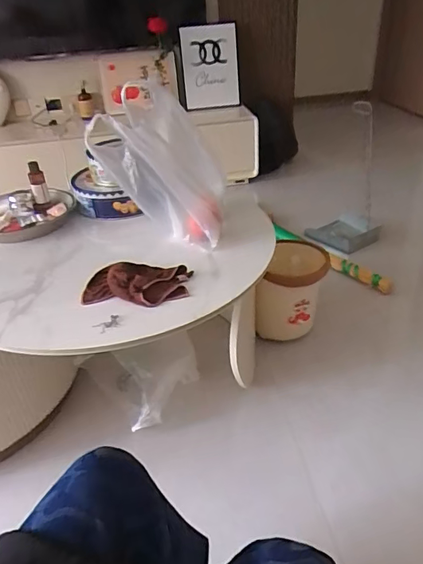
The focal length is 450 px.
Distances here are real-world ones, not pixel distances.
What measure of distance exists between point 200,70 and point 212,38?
0.171 metres

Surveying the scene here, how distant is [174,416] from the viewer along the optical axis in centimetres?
112.7

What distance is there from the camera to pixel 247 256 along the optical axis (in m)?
1.000

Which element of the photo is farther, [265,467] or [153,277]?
[265,467]

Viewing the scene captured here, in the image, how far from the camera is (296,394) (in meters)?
1.174

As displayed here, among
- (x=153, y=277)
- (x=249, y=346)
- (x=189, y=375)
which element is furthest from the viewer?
(x=249, y=346)

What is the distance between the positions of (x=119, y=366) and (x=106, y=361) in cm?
4.1

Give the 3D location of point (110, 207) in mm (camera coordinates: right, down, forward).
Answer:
(-266, -198, 1182)

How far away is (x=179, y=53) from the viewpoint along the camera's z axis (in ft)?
7.435

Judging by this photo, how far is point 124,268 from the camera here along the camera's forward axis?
941 millimetres

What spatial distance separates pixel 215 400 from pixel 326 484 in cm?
32.8

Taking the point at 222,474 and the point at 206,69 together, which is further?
the point at 206,69

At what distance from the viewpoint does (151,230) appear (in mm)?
1116

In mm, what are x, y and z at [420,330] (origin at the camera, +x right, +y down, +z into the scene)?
(870, 202, 1862)

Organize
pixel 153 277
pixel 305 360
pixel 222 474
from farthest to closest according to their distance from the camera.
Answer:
1. pixel 305 360
2. pixel 222 474
3. pixel 153 277

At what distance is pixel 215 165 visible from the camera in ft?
3.581

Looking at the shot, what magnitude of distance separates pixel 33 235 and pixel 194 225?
0.431 meters

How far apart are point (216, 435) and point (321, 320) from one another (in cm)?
68.2

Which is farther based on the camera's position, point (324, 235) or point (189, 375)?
point (324, 235)

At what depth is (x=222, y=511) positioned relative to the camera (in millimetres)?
991

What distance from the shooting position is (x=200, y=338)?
139.4 cm

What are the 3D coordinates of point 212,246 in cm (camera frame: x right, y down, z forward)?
(0.3, -8.1, 101.3)

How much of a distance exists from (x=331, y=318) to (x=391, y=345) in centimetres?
31.0
